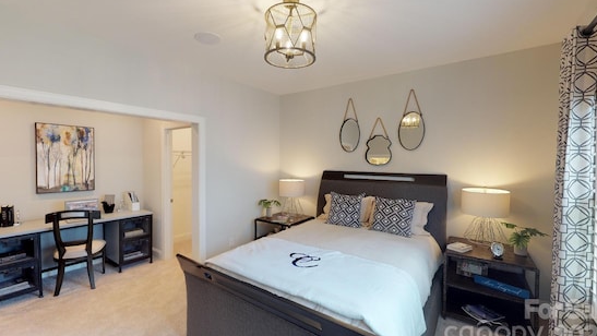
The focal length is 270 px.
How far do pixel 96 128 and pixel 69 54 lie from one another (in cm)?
179

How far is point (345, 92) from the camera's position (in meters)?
3.90

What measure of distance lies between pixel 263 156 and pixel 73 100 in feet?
8.10

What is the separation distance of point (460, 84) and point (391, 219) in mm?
1698

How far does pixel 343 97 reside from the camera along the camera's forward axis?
3918 millimetres

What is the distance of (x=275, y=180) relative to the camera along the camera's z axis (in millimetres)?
4531

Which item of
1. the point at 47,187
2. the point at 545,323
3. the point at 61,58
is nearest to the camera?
the point at 61,58

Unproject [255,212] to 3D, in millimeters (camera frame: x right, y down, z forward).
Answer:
(-674, 687, 4194)

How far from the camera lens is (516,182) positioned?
2830mm

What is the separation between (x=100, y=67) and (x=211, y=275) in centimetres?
216

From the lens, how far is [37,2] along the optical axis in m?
1.87

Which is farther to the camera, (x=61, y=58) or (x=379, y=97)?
(x=379, y=97)

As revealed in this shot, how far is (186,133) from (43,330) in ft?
11.1

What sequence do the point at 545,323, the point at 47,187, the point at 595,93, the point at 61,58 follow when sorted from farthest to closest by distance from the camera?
1. the point at 47,187
2. the point at 545,323
3. the point at 61,58
4. the point at 595,93

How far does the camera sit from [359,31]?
2305mm

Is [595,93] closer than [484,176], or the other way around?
[595,93]

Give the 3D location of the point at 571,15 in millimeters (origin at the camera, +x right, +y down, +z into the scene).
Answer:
(2023, -1134, 2098)

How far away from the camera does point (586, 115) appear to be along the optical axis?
1749mm

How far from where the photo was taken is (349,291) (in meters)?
1.66

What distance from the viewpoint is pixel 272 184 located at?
4.47 m

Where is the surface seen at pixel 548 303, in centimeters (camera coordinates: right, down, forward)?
(223, 122, 253)

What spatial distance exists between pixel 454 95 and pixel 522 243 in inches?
64.8
